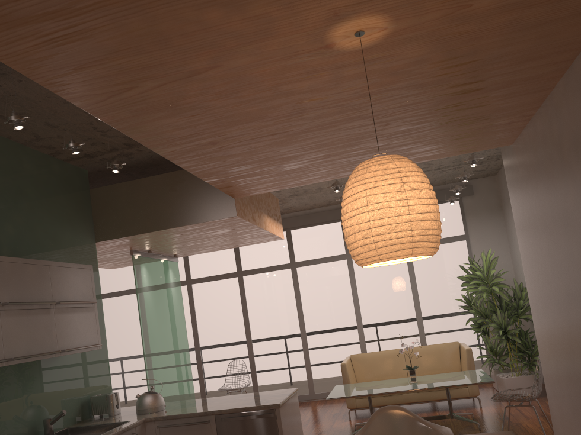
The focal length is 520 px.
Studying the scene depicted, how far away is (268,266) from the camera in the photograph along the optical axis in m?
9.55

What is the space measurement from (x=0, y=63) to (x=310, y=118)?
1.96 m

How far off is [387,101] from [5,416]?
3515 millimetres

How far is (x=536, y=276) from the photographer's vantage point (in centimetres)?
455

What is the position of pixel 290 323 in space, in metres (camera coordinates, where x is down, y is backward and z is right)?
(1.91, -9.31, 0.00)

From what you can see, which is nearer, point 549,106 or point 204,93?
point 204,93

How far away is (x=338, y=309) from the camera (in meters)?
9.18

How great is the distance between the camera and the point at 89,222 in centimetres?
541

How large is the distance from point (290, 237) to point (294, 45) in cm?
720

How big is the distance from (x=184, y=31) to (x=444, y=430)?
2812mm

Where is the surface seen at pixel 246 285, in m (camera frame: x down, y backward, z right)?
(1.26, -9.58, -0.81)

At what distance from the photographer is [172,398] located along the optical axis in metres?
6.49

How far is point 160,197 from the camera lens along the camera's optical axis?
5.35 m

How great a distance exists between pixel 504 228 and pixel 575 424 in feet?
17.0

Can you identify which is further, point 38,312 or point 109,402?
point 109,402

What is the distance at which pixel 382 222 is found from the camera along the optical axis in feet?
6.78

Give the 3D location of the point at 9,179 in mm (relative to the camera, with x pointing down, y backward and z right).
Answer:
(-319, -4365, -2337)

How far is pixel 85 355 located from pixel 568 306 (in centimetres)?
416

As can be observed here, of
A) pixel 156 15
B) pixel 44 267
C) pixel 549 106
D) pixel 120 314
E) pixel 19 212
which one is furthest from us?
pixel 120 314

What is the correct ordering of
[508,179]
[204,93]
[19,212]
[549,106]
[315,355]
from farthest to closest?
[315,355]
[508,179]
[19,212]
[549,106]
[204,93]

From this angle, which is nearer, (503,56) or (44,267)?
(503,56)

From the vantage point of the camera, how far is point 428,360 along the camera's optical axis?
754cm

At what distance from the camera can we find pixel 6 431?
3727mm
